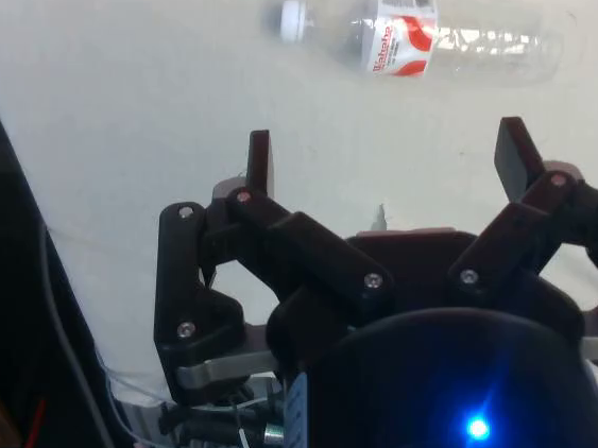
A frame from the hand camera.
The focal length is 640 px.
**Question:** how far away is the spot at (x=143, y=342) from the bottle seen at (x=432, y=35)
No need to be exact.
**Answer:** 575 mm

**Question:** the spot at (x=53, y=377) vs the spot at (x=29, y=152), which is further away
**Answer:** My answer is the spot at (x=53, y=377).

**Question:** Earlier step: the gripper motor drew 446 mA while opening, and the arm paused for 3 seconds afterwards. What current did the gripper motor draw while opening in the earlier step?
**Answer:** The gripper motor drew 446 mA while opening.

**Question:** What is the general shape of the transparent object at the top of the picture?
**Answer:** Roughly cylindrical

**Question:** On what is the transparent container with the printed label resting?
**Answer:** On a white surface

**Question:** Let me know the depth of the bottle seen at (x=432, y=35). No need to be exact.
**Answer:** 506 mm.

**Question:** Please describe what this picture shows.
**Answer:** The picture shows a black robotic gripper with open jaws and a glowing blue light, facing a clear plastic bottle with a red and white label on a white surface.

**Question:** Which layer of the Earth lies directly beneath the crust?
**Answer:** The mantle

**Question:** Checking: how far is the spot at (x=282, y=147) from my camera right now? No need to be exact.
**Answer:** Roughly 654 mm.

